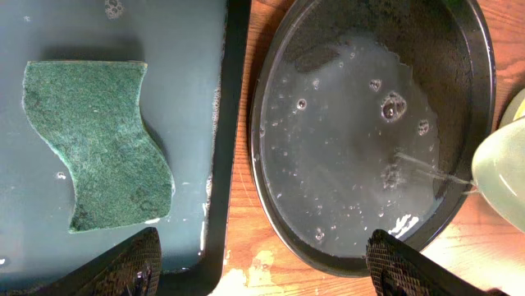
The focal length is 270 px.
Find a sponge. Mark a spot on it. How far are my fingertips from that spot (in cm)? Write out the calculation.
Where the fingertips would meet: pixel (261, 243), depth ≈ 9.5 cm
Sponge: pixel (80, 93), depth ≈ 18.7 cm
Forward = object depth - fingertip depth = 18.7 - 9.5 = 9.2 cm
Right of the fingertips ≈ -12.9 cm
Down from the fingertips ≈ -7.3 cm
Distance = √(forward² + right² + down²) = √(9.2² + (-12.9)² + (-7.3)²) = 17.4 cm
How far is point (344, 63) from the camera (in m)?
0.27
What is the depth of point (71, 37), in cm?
17.8
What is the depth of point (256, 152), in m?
0.24
